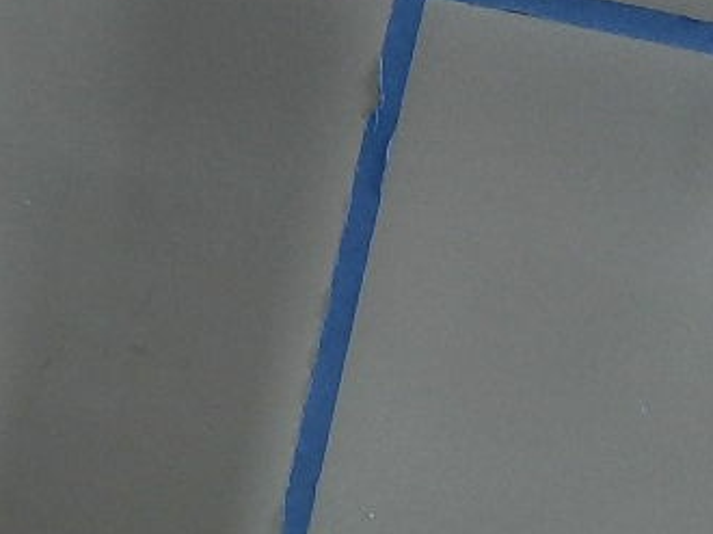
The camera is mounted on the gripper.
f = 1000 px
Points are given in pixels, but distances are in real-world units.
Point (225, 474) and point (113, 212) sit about 10 cm from each other.
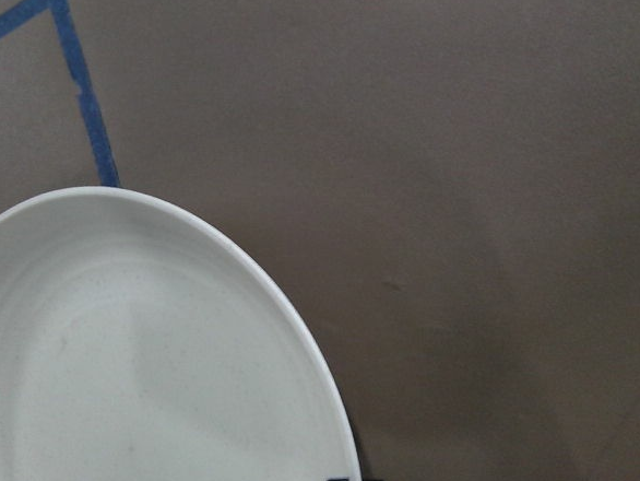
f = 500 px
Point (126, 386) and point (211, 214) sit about 8 cm from each other.
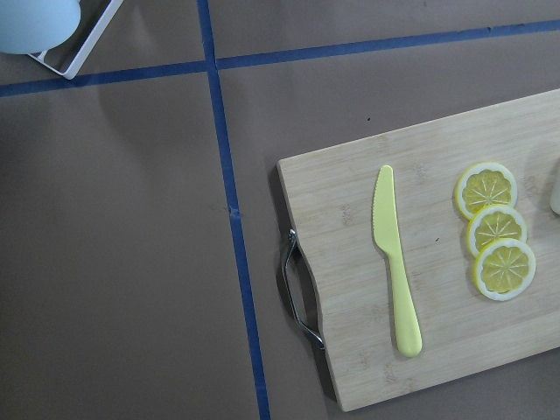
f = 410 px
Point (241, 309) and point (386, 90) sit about 24 cm from each other.
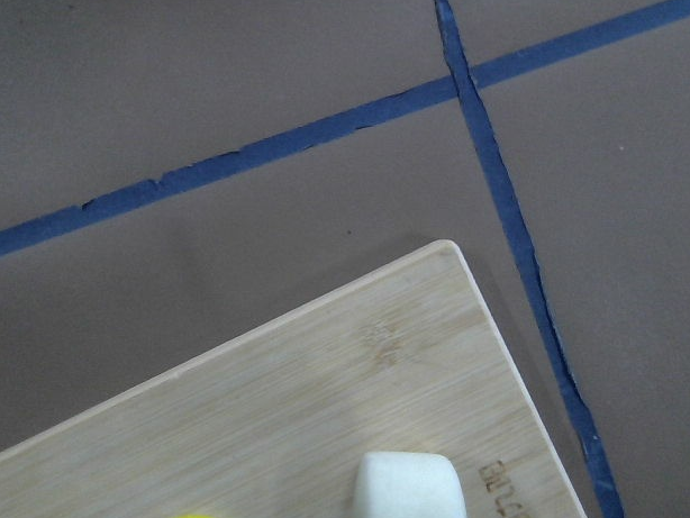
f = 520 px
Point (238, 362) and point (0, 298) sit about 10 cm from each other.
